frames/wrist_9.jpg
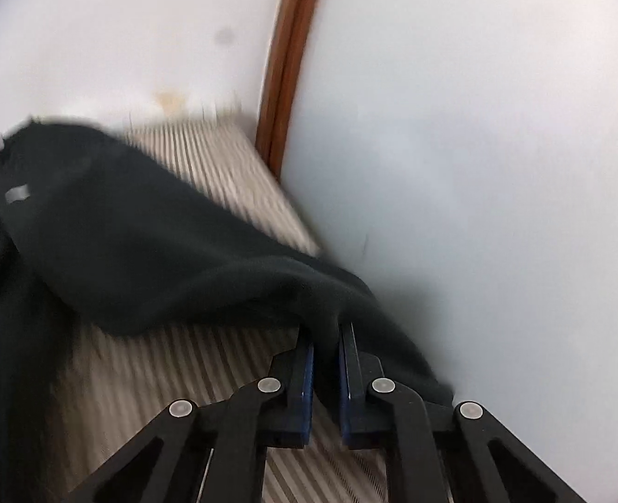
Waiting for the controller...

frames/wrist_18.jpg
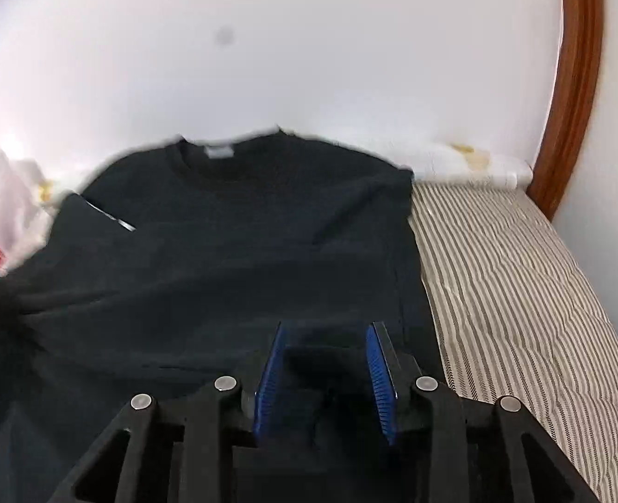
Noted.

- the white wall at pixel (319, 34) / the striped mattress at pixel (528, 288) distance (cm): 37.8
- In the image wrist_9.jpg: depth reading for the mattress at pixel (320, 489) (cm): 12.1
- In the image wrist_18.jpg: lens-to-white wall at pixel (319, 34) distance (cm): 28.8
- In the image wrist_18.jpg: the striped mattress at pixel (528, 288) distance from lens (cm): 21.3
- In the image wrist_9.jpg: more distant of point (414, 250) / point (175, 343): point (414, 250)
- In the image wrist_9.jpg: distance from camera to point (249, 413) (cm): 6.4
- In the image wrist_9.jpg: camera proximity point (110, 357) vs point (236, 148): point (110, 357)
